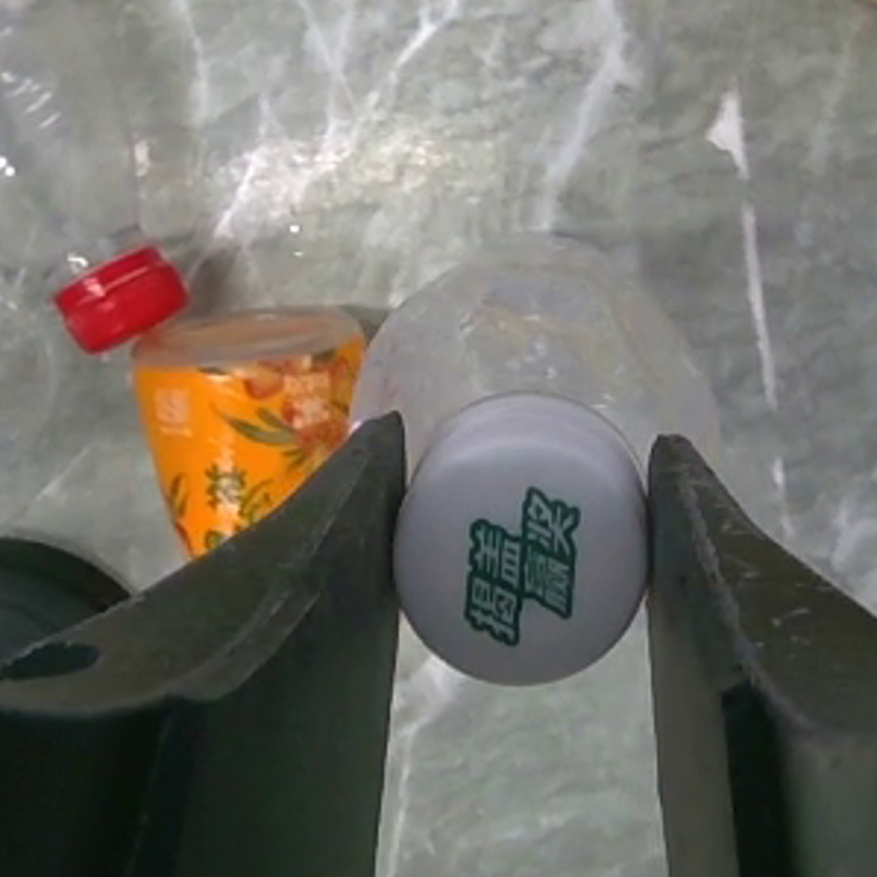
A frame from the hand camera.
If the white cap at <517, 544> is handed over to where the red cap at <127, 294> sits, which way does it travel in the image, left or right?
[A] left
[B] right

A

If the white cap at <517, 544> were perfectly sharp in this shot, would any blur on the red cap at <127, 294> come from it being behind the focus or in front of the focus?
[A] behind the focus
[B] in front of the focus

A

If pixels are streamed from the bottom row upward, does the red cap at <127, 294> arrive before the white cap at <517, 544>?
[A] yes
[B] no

B

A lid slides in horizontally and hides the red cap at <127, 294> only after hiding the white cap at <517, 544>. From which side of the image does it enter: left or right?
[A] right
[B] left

A

